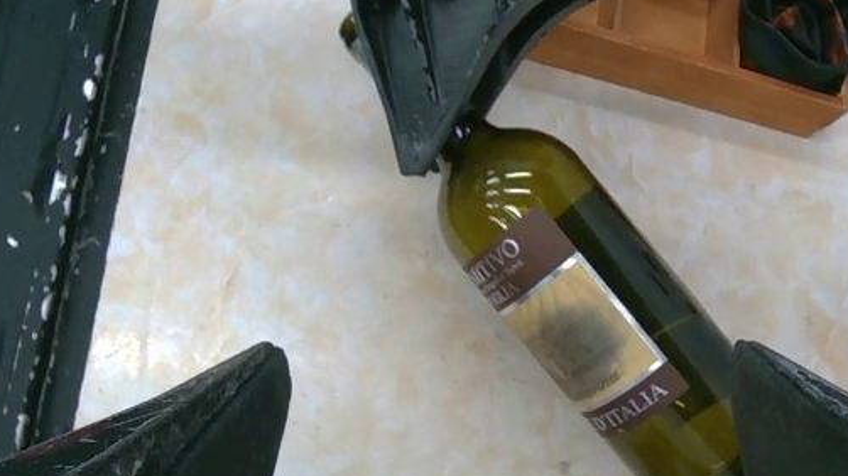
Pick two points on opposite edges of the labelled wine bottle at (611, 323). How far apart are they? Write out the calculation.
Real span ≈ 6.9 cm
Edges: (550, 375), (672, 274)
Span in pixels = √((672 - 550)² + (375 - 274)²) = 158 px
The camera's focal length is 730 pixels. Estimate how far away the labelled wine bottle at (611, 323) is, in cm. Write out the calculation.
Depth = focal length · real span / span in pixels = 730 · 6.9 / 158 = 31.9 cm
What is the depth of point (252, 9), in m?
0.450
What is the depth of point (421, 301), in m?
0.432
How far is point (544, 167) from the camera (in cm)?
31.9
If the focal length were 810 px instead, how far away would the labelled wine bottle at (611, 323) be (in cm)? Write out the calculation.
Depth = focal length · real span / span in pixels = 810 · 6.9 / 158 = 35.4 cm
